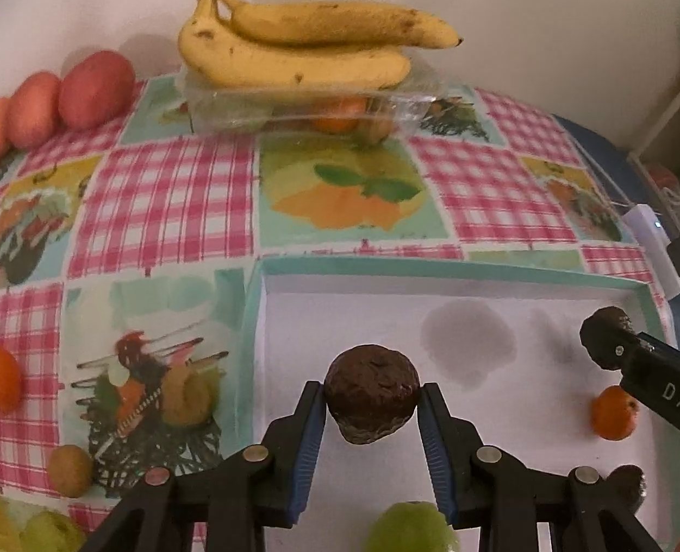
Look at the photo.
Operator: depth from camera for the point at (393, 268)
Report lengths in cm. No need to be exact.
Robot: 16 centimeters.
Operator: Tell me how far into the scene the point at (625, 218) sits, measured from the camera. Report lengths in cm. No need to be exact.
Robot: 28 centimeters.
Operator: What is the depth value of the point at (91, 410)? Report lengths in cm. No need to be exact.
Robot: 13 centimeters.
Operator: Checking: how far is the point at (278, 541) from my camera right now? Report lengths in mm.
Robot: 109 millimeters.
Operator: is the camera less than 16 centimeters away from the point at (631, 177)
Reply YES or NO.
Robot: NO.
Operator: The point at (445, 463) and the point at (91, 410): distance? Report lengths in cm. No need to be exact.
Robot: 17 centimeters.
